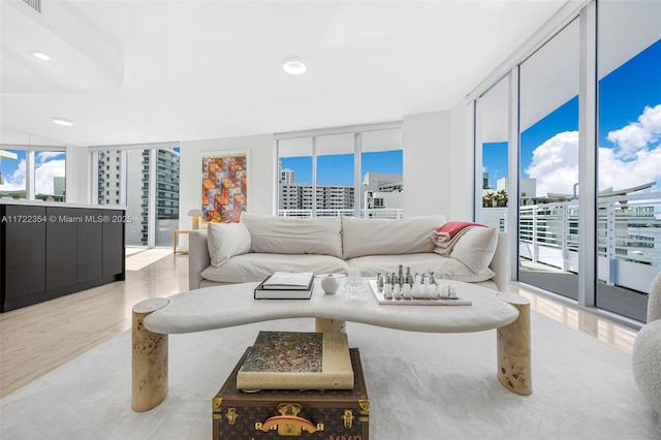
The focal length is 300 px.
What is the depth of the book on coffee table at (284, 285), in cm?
123.9
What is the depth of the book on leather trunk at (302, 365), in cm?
96.5
